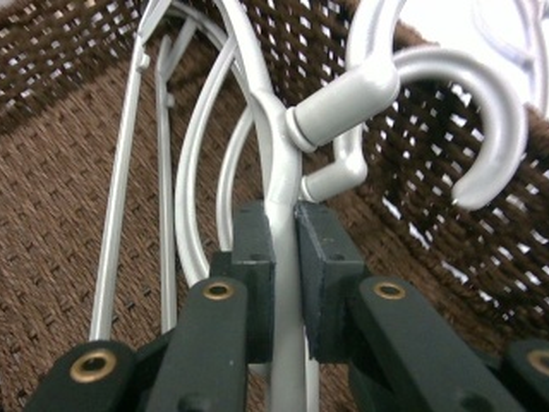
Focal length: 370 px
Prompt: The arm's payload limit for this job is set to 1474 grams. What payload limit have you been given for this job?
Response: The payload limit is 1474 grams.

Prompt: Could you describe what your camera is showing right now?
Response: My dark gripper fingers are reaching in from the bottom of the view, on either side of a pale grey tubular piece. Around it are more pale curved rods and hooks that look like hangers. Brown woven material surrounds them, with bright light coming through some of the gaps.

Prompt: Tell me how far into the scene point 210,318 sits, measured from the camera.
Response: 0.063 m

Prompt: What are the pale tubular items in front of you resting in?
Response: They are in a brown woven basket.

Prompt: Estimate depth: the hook located at 505,122.
Response: 0.124 m

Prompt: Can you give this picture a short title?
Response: Gripper Reaching Into a Basket of Hangers

